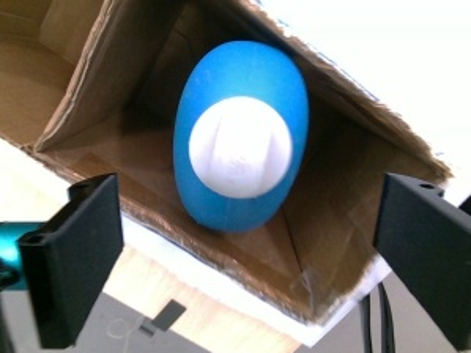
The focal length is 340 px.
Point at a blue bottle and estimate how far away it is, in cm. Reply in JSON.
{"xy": [243, 111], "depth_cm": 11.5}
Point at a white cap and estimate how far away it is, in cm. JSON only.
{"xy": [240, 144], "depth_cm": 11.7}
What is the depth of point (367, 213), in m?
0.17
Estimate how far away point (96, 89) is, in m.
0.16
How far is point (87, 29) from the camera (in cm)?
28.2
